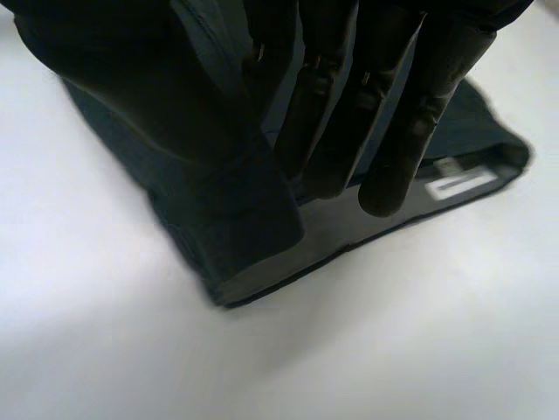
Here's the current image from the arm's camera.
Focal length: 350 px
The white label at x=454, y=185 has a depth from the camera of 28.5 cm.
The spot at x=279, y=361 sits 19.3 cm from the camera.
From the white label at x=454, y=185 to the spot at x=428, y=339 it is 13.3 cm.
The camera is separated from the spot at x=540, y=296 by 25.5 cm.
